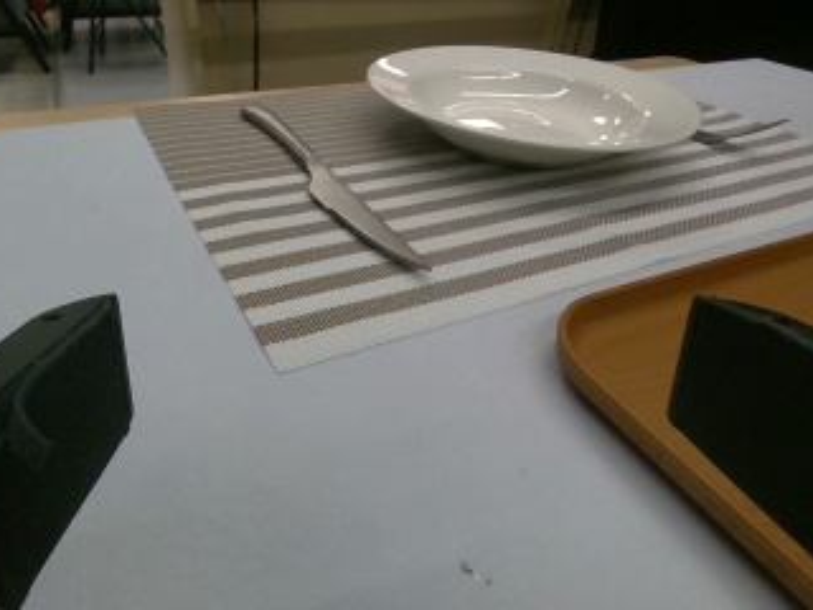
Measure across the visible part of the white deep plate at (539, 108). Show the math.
Actual size ≈ 19.3 cm
Edge pixels: (372, 84), (694, 130)
Size in the image = √((694 − 372)² + (130 − 84)²) = 325 px
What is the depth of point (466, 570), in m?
0.142
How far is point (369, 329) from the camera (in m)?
0.215
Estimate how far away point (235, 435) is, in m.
0.172
